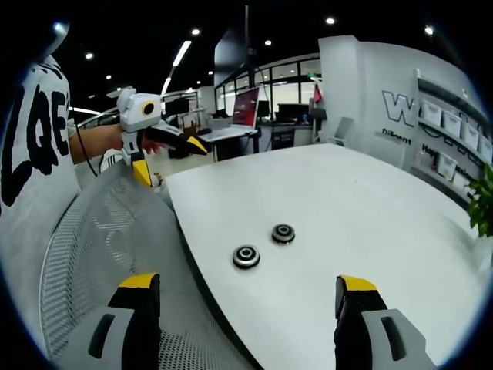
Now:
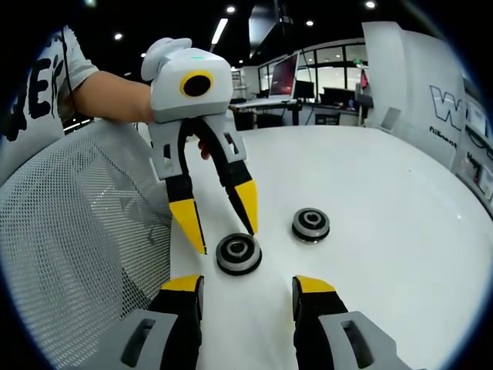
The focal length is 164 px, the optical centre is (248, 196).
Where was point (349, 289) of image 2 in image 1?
[313, 265]
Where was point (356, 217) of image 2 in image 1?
[311, 224]
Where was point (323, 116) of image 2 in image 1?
[279, 133]
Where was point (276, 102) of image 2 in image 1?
[240, 134]
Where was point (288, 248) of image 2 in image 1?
[271, 249]
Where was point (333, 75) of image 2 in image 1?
[287, 90]
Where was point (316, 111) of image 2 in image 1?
[273, 130]
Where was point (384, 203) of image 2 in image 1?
[331, 212]
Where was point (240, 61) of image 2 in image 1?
[198, 81]
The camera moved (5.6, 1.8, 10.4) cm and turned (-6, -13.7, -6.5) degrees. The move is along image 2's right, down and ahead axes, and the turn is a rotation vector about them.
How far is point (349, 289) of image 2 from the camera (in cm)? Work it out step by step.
Same point in image 1: (313, 265)
Lens distortion: too large to triangulate
Depth by eye ≈ 11.3 cm
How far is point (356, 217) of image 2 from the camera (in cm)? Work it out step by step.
Same point in image 1: (311, 224)
Lens distortion: too large to triangulate
Depth by eye ≈ 18.4 cm
